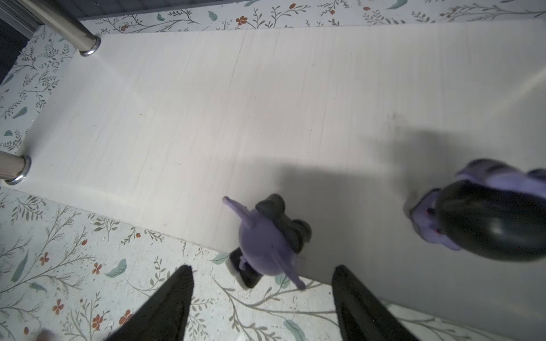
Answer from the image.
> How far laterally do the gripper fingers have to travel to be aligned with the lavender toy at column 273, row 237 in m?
0.006 metres right
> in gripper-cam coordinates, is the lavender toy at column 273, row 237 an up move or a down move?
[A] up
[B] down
[A]
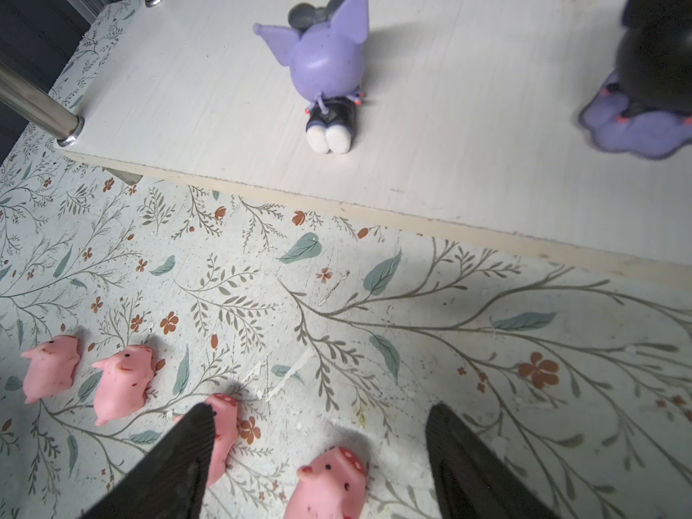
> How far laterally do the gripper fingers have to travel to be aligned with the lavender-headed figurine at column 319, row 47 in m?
0.002 metres right
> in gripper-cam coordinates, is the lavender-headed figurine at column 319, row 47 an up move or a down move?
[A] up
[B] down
[A]
